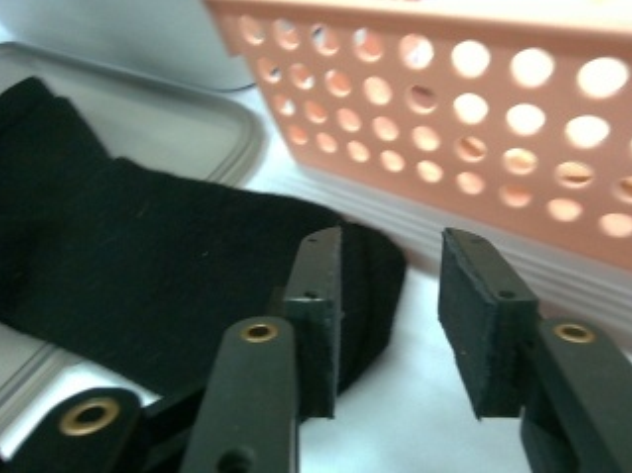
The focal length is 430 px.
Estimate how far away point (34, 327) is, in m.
0.17
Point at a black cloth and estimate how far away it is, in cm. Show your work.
Location: (119, 256)
Edges: (110, 366), (188, 180)
Span in pixels = √((188 − 110)² + (366 − 180)²) = 202 px
Physical span ≈ 8.5 cm
Distance = focal length × physical span / span in pixels = 430 × 8.5 / 202 = 18.1 cm
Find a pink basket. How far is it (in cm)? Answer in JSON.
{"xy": [583, 131], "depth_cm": 10.5}
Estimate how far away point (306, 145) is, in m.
0.18
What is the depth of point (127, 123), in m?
0.24
